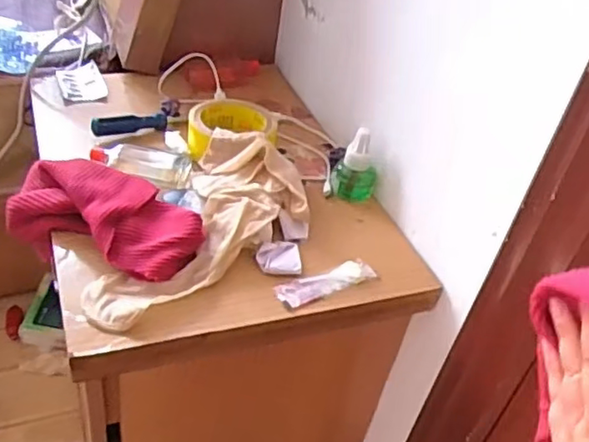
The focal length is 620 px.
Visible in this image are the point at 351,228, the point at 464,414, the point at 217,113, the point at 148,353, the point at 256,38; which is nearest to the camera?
the point at 148,353

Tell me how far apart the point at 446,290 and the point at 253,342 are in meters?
0.189

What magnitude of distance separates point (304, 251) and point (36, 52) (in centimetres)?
47.1

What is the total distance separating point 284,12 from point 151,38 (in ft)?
0.627

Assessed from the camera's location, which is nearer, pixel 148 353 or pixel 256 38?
pixel 148 353

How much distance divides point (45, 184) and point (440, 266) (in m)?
0.386

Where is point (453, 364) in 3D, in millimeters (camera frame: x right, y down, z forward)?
(143, 130, 576)

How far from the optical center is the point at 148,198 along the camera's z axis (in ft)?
1.930

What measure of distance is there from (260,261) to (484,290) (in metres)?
0.192

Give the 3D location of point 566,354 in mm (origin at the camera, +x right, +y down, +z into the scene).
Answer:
(168, 83, 403)

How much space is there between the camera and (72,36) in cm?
84.7

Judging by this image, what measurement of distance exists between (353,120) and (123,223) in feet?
0.976

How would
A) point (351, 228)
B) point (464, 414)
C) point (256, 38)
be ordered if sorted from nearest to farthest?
point (464, 414)
point (351, 228)
point (256, 38)

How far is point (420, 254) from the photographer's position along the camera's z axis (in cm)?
62.1

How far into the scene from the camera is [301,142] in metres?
0.751

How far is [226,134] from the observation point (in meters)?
0.651

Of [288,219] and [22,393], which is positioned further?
[22,393]

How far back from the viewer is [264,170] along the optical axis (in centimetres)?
62.4

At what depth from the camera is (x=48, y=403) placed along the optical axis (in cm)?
95.0

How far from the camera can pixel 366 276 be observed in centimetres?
58.3

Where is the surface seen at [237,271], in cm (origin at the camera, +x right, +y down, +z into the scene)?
(-5.2, 4.5, 55.4)

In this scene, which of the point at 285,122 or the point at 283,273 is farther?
the point at 285,122

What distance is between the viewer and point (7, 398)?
3.111ft
